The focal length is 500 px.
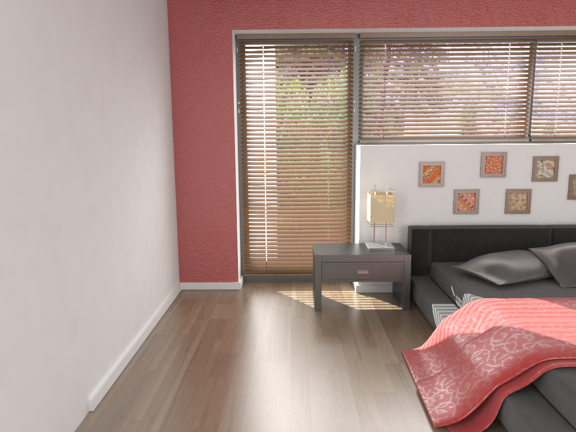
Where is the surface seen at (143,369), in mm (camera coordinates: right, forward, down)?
(-811, 2792, 858)

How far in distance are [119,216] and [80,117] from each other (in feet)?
2.23

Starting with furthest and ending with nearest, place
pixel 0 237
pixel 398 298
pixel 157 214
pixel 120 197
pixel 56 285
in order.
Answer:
pixel 398 298 > pixel 157 214 > pixel 120 197 > pixel 56 285 > pixel 0 237

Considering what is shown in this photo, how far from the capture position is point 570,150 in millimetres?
3915

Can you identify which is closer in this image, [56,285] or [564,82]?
[56,285]

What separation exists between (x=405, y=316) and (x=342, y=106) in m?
1.79

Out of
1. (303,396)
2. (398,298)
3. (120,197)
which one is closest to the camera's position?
(303,396)

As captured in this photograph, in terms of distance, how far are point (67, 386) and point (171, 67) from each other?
2.63 metres

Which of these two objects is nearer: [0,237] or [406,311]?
[0,237]

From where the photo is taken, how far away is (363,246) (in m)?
3.91

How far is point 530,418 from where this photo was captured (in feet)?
6.40

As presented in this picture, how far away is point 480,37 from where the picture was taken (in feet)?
13.4

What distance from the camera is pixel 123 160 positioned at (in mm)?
2862

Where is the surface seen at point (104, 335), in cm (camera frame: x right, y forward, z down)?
(-94, 257, 62)

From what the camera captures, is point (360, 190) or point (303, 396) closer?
point (303, 396)

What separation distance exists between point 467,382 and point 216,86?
2821mm

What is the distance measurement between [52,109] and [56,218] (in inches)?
17.5

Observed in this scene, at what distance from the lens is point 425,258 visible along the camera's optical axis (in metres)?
3.88

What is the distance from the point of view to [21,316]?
179 centimetres

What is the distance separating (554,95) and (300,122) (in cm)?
214

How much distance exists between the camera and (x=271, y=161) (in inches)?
169

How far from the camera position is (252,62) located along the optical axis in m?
4.09

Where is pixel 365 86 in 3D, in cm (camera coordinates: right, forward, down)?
(64, 412, -107)
